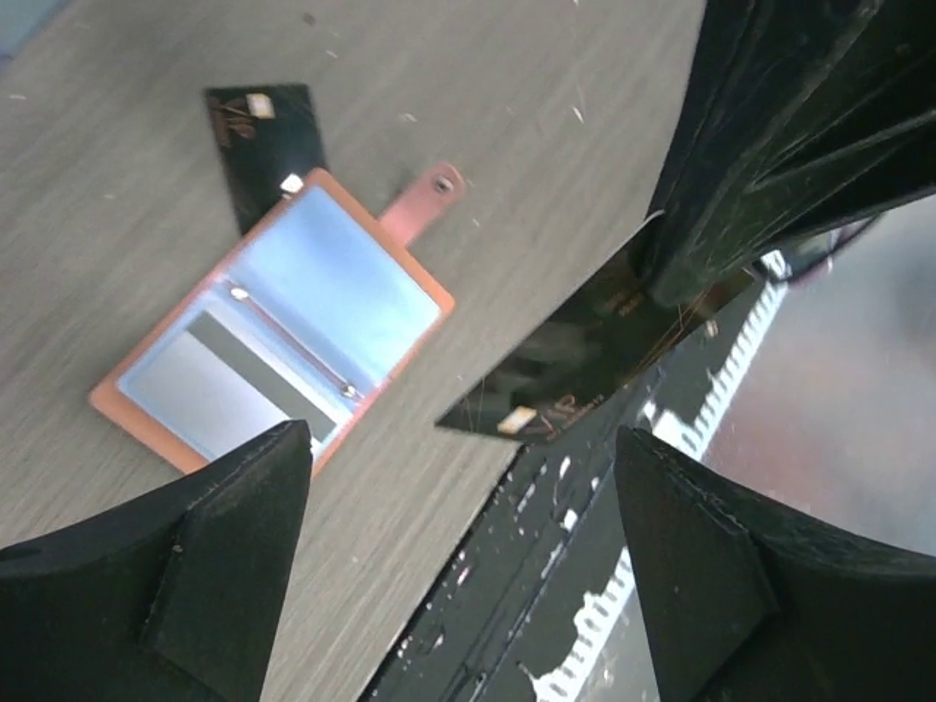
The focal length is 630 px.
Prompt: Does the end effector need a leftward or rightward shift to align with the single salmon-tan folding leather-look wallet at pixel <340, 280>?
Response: Left

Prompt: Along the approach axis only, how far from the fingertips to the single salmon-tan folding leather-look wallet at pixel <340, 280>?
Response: ~15.9 centimetres

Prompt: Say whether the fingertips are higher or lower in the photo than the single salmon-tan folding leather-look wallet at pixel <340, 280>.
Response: Lower

